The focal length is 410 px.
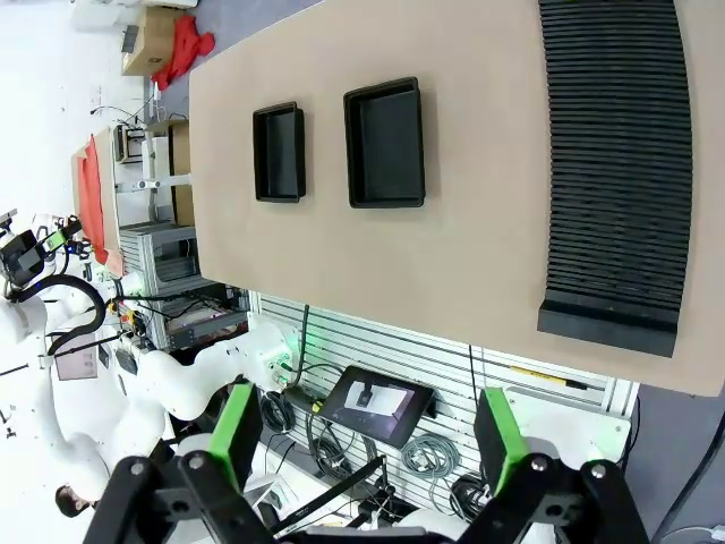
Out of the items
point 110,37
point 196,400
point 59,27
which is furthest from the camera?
point 110,37

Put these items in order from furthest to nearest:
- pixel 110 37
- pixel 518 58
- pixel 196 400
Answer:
pixel 110 37, pixel 196 400, pixel 518 58

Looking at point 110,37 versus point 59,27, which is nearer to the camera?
point 59,27

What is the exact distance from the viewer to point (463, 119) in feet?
1.716

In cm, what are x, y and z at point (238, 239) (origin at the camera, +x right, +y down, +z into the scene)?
(-29.8, -10.4, 94.1)

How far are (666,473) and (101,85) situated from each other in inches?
174.36

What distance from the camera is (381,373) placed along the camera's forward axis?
0.921 metres

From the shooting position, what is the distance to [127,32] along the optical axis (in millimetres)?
2216

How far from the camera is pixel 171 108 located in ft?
8.924

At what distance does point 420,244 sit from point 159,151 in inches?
89.11

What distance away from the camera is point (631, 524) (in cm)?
6.6

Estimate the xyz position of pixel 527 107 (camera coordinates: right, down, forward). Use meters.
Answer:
(0.214, -0.228, 0.461)

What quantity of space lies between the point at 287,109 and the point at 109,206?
4.633ft

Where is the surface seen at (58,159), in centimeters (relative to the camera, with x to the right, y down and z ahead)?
(-247.1, -100.6, 252.4)

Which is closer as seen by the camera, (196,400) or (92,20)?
(196,400)

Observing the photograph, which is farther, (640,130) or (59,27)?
(59,27)

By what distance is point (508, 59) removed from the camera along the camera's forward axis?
45.8 cm

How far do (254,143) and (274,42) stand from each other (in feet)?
0.729

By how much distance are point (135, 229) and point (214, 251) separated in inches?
52.99

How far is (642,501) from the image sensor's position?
4.047 ft

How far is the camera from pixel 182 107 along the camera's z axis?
259.8 cm

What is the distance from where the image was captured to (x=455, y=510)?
841 mm

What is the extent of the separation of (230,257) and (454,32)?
737mm
